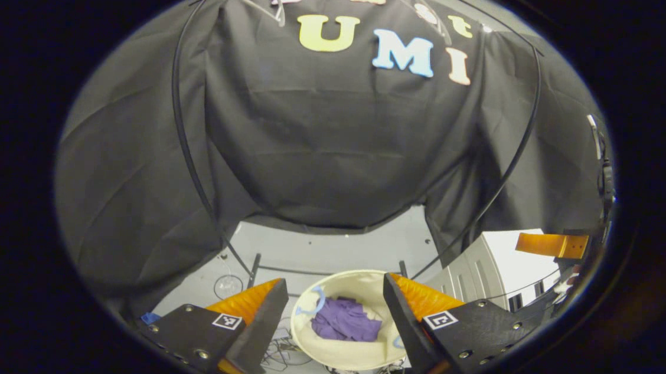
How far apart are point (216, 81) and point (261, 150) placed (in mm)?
547

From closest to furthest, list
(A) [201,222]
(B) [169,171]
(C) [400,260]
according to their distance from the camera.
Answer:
(B) [169,171]
(A) [201,222]
(C) [400,260]

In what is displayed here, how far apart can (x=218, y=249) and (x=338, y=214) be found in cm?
89.9

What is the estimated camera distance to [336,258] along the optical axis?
111.2 centimetres

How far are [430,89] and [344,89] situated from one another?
0.498 meters

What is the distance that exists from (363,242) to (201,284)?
1140 millimetres

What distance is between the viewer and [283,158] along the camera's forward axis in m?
1.050

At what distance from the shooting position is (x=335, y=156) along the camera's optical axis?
1.058 meters

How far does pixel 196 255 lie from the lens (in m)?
0.886

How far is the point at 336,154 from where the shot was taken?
41.46 inches

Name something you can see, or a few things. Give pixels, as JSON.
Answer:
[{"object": "hamper", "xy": [359, 358]}, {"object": "purple garment", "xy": [346, 327]}]

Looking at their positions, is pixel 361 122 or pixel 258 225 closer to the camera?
pixel 361 122

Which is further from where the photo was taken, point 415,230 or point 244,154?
point 415,230

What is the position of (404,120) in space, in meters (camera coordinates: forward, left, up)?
(0.943, -0.403, 0.421)

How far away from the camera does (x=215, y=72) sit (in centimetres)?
67.3

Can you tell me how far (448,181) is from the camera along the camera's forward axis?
4.103ft

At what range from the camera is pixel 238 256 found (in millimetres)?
767

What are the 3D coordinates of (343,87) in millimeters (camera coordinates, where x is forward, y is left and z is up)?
(831, -55, 575)
